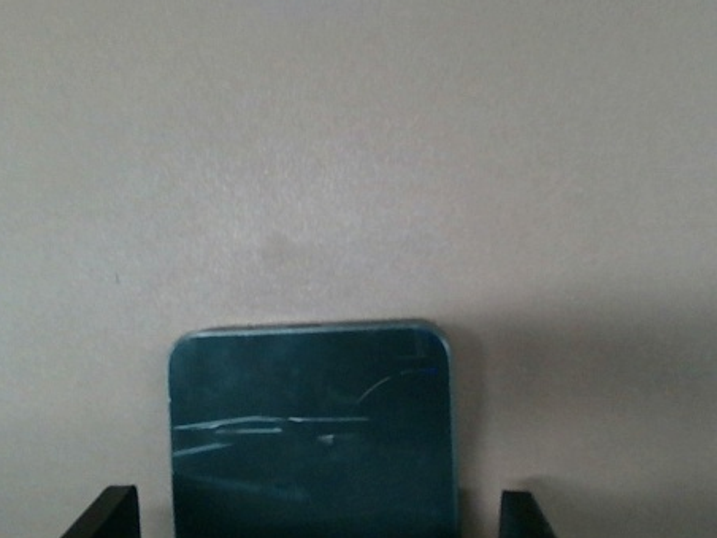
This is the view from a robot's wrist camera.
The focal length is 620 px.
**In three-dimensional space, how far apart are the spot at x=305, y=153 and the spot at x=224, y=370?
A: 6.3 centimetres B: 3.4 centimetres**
A

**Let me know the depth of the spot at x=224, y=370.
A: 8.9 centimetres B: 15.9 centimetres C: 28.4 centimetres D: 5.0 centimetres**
B

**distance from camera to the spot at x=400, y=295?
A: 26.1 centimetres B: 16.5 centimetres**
B

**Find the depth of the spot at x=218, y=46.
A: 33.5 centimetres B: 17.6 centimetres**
B

